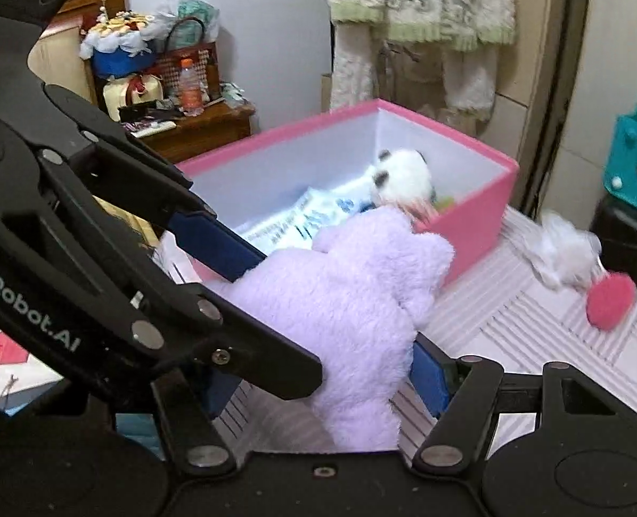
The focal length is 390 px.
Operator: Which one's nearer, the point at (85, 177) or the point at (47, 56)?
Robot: The point at (85, 177).
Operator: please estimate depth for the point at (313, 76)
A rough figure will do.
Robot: 61 in.
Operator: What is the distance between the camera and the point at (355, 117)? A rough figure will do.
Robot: 18 in.
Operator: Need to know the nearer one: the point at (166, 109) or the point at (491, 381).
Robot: The point at (491, 381).
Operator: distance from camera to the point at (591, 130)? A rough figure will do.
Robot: 34 in.
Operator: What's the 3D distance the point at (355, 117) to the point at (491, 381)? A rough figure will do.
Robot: 17 in.
